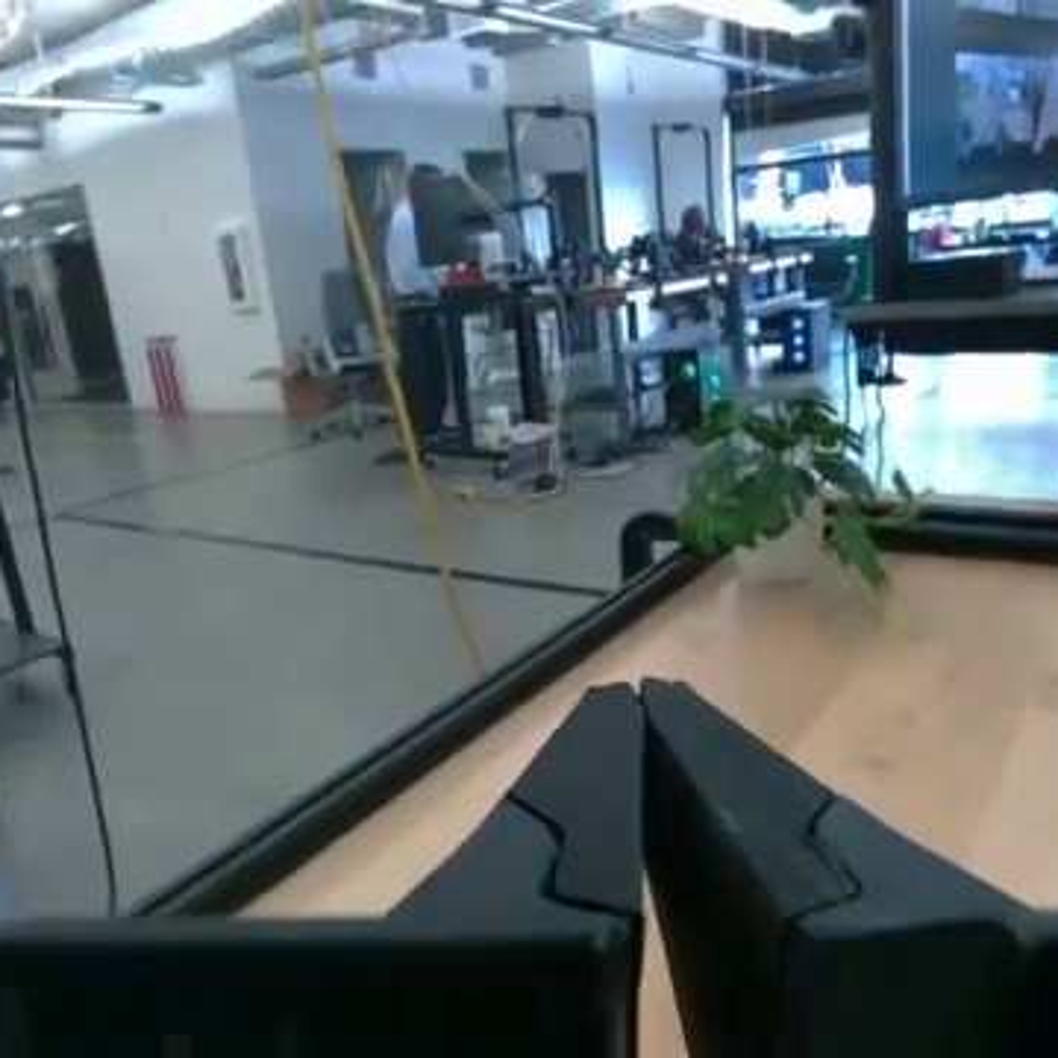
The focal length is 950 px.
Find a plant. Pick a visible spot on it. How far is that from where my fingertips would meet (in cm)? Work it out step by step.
Where the fingertips would meet: at (627, 704), depth ≈ 11.0 cm
Plant: at (783, 451), depth ≈ 65.7 cm
Ahead = object depth − fingertip depth = 65.7 − 11.0 = 54.7 cm
Right of the fingertips ≈ 15.8 cm
Down from the fingertips ≈ -7.9 cm
Total distance = √(ahead² + right² + down²) = √(54.7² + 15.8² + (-7.9)²) = 57.5 cm
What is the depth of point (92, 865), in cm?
165.4
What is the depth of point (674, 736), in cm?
8.9
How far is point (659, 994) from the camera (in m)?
0.330
